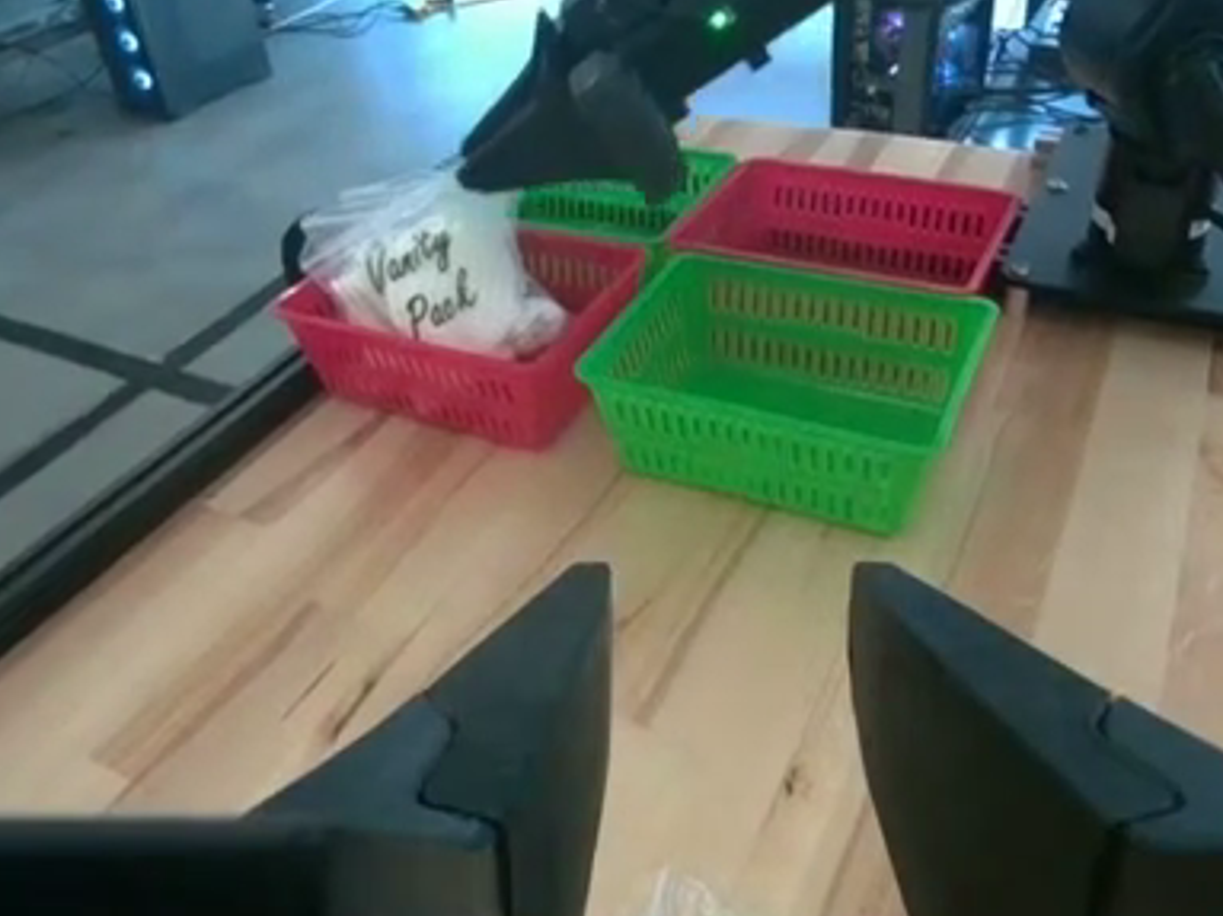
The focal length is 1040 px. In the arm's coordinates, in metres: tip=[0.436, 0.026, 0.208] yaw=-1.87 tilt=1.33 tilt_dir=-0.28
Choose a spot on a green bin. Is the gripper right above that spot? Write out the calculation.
Green bin: at (790, 384)
Going straight down, the gripper lands: below the image
Offset right in the image: about 0.041 m
Offset up in the image: about 0.348 m
Image right, in the arm's axes = (cos(yaw), sin(yaw)) = (cos(-1.87), sin(-1.87)) = (-0.295, -0.956)
Image up, in the arm's axes = (-sin(yaw), cos(yaw)) = (0.956, -0.295)
Move = offset right * image right + offset up * image up = 0.041 * (-0.295, -0.956) + 0.348 * (0.956, -0.295) = (0.321, -0.142) m
Target = tip + move = (0.436, 0.026) + (0.321, -0.142) = (0.757, -0.116) m
Length of the move = sqrt(0.321^2 + (-0.142)^2) = 0.351 m
Lined up (within 0.02 m)? 0.351 >= 0.02, so no
